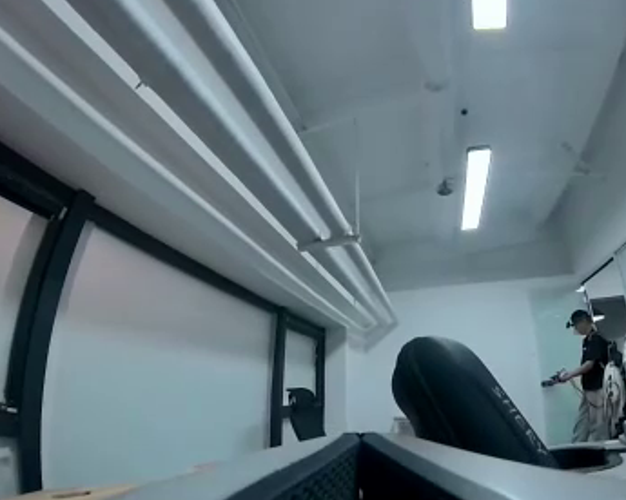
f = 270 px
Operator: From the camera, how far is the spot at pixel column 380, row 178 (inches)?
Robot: 122.6
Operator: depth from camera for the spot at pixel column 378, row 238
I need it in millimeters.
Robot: 4159
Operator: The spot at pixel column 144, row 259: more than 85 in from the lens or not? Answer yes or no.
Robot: no
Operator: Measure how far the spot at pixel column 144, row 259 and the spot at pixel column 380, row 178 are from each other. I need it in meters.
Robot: 2.541
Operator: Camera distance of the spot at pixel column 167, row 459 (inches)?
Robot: 45.1
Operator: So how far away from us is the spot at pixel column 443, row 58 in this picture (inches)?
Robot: 71.0
